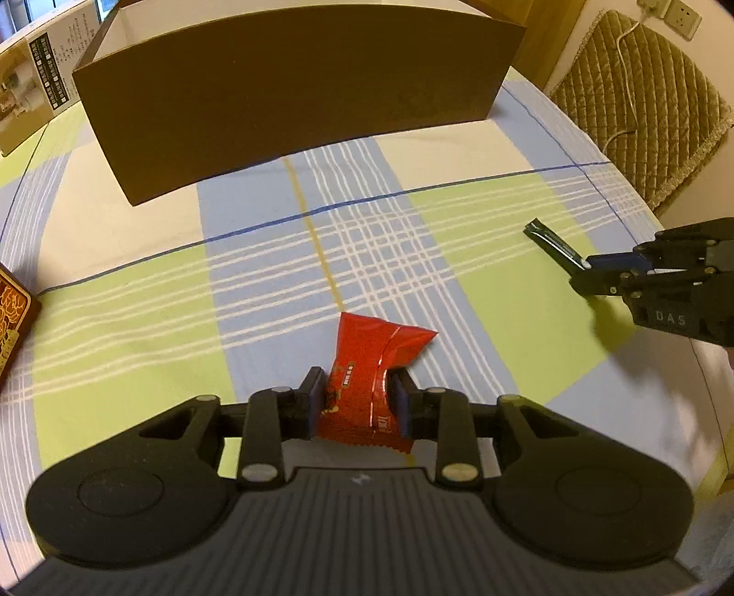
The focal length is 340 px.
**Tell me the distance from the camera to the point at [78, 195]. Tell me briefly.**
Estimated at 20.5 centimetres.

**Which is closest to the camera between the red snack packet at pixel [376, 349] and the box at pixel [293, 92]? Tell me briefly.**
The closer one is the red snack packet.

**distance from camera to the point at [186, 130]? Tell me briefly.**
18.0 centimetres, roughly.

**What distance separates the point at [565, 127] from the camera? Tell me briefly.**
Its depth is about 33.9 centimetres.

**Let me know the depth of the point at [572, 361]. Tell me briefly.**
I'd say 19.2 centimetres.

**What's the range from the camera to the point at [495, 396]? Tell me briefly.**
Roughly 17.7 centimetres.

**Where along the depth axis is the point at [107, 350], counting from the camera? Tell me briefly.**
15.9 centimetres from the camera.

